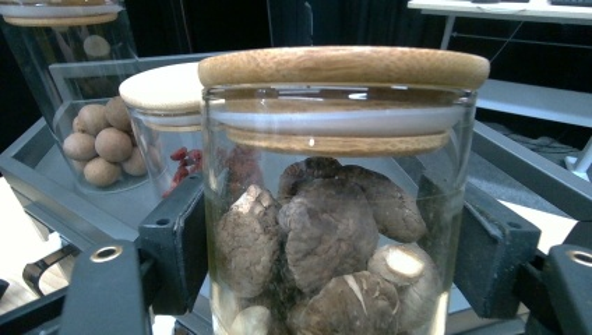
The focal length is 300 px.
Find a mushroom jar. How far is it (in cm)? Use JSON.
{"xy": [338, 122], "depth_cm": 5.3}
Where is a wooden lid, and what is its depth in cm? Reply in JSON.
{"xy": [388, 66], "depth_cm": 5.0}
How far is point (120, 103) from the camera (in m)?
0.193
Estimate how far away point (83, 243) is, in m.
0.180
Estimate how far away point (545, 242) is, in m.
0.338
